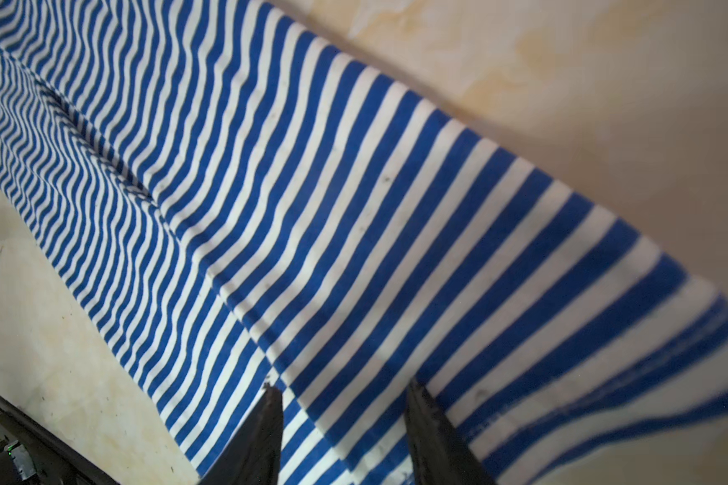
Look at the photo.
Robot: what's my move to the striped cloth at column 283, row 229 in my own frame, on all axes? (Unit: centimeters)
Left 2.1cm, then up 4.4cm, then forward 3.4cm.
